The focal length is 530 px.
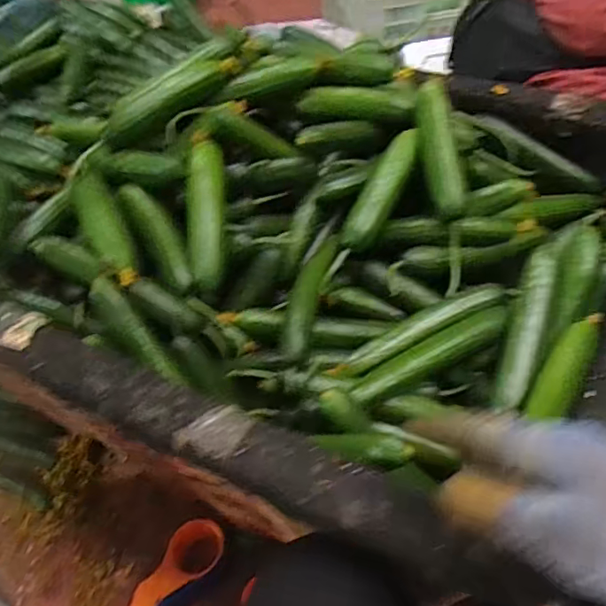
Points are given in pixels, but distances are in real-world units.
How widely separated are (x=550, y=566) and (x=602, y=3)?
0.776m

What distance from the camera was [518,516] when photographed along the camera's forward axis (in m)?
0.240

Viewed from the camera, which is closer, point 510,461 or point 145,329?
point 510,461

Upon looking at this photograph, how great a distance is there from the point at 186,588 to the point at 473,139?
0.721m

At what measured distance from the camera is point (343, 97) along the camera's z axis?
0.642 meters

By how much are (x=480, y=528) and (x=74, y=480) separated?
0.835m

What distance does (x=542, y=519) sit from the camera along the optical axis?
0.236 meters

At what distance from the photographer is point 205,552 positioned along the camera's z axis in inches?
30.24

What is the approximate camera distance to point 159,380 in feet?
1.462

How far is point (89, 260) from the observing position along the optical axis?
51.0 cm

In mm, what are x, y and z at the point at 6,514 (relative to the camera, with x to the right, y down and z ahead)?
(-492, 351, 886)

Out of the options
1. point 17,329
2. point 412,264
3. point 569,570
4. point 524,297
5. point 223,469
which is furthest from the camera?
point 412,264

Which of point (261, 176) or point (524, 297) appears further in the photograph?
point (261, 176)

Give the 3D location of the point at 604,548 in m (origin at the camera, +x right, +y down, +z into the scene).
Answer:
(0.126, 0.103, 0.224)

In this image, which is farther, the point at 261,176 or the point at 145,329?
the point at 261,176

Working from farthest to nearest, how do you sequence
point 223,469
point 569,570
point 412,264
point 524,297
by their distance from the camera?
point 412,264
point 524,297
point 223,469
point 569,570

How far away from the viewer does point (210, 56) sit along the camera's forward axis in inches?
24.39

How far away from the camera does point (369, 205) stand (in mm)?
568

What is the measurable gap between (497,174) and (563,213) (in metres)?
0.108

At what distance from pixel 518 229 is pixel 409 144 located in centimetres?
15.9

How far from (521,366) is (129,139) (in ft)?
1.538

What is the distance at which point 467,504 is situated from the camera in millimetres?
252

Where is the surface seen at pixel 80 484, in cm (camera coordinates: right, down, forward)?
(-37.8, 30.7, 90.6)
